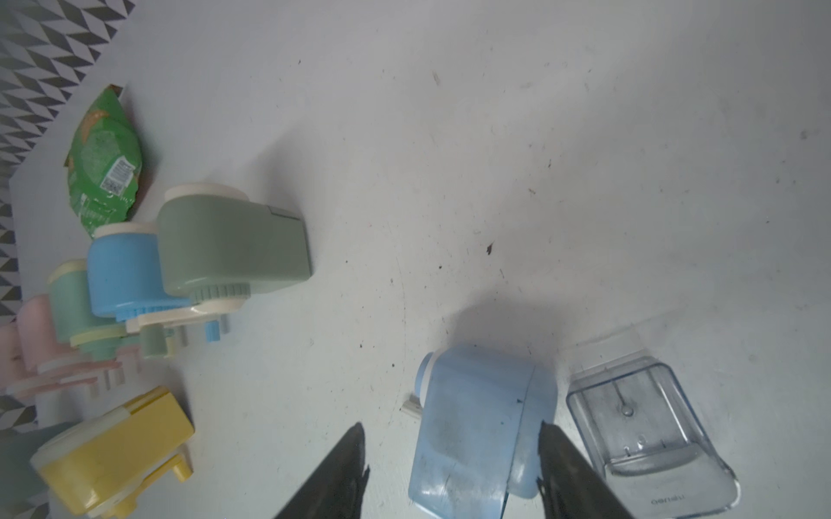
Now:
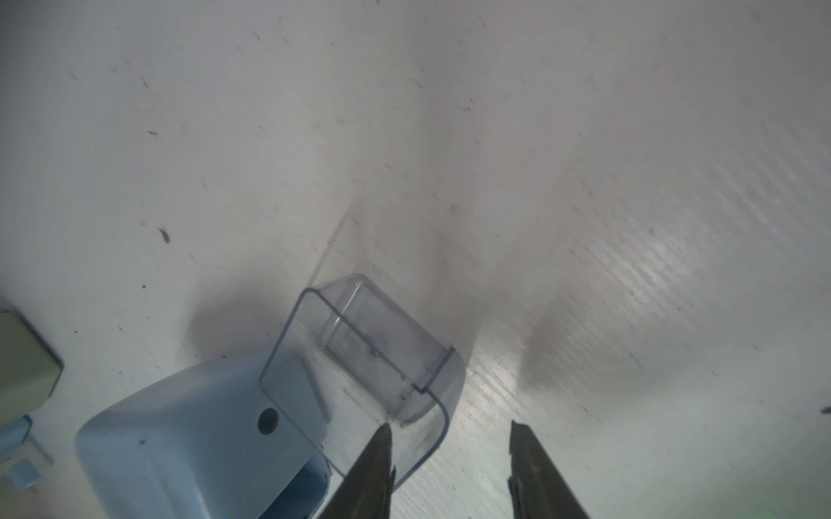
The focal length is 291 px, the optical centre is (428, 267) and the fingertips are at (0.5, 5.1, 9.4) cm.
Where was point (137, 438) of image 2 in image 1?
[513, 397]
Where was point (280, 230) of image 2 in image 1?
[595, 296]
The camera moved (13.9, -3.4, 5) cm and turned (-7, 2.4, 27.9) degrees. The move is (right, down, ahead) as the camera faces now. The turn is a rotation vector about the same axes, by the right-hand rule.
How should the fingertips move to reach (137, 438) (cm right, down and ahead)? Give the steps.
Same point in image 1: (513, 397)
Lens distortion: small
Without the rotation = (513, 397) rotated by (7, -2.4, -27.9) degrees = (538, 308)
Shift in x = 538 - 137 = 401 px
Pixels from centre = 538 - 428 = 110 px
Depth = (focal length * move right - pixels from centre * move ahead) / shift = (291 * 13.9 - 110 * 5) / 401 = (4044.9 - 550) / 401 = 3494.9 / 401 = 8.7 cm
Right of the camera ≈ -8.8 cm
Down from the camera ≈ 4.8 cm
From the fingertips = (right, down, depth) - fingertips = (-8.8, 4.8, 8.7) - (0.5, 5.1, 9.4) = (-9.3, -0.3, -0.7) cm
Between the fingers? no
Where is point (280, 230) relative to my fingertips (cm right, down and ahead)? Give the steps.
Same point in image 1: (595, 296)
Lens distortion: small
Without the rotation = (595, 296) rotated by (7, -2.4, -27.9) degrees = (567, 184)
Shift in x = 567 - 280 = 287 px
Pixels from centre = 567 - 428 = 139 px
Depth = (focal length * move right - pixels from centre * move ahead) / shift = (291 * 13.9 - 139 * 5) / 287 = (4044.9 - 695) / 287 = 3349.9 / 287 = 11.7 cm
Right of the camera = (x - centre x) * depth / focal length = (280 - 428) * 11.7 / 291 = -6.0 cm
Down from the camera = (y - centre y) * depth / focal length = (230 - 267) * 11.7 / 291 = -1.5 cm
From the fingertips = (right, down, depth) - fingertips = (-6.0, -1.5, 11.7) - (0.5, 5.1, 9.4) = (-6.5, -6.6, 2.3) cm
Between the fingers? no
